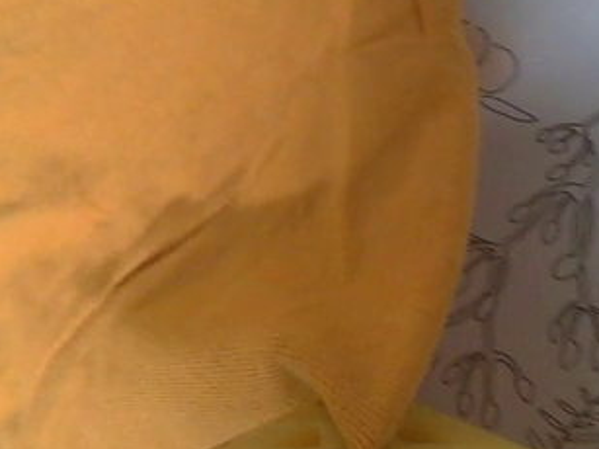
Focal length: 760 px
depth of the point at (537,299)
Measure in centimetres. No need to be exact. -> Around 15 cm.
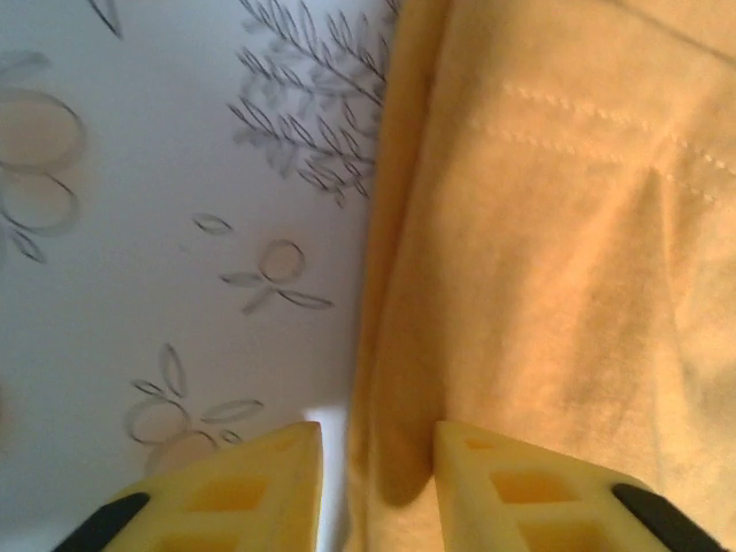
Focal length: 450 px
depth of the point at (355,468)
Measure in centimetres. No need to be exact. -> Around 10 cm.
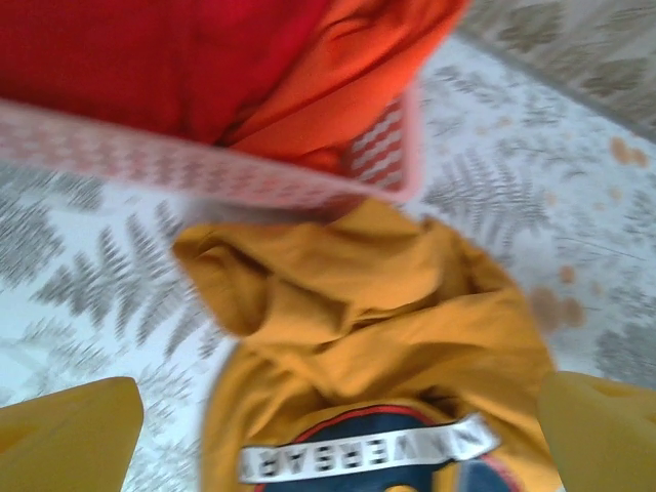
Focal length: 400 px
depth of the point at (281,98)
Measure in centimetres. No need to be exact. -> Around 23 cm.
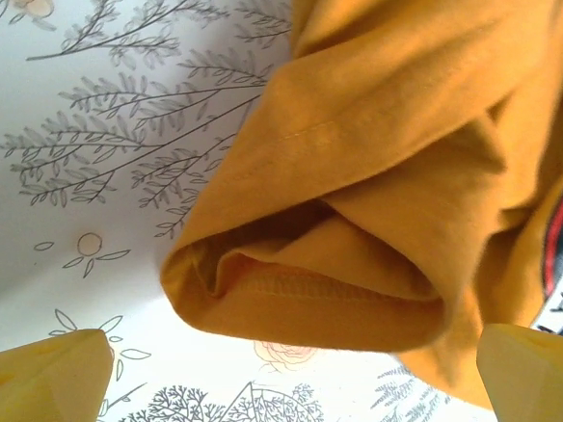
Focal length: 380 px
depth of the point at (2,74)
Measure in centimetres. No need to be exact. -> Around 13 cm.
